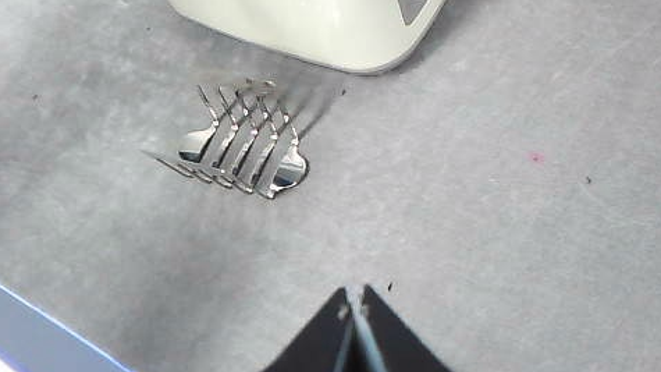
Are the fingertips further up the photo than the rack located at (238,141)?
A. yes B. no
B.

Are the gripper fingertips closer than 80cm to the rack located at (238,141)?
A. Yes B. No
A.

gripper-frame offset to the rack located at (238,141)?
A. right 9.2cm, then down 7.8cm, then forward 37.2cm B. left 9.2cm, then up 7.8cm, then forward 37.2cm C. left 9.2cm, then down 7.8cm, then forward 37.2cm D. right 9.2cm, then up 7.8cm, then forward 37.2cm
C.

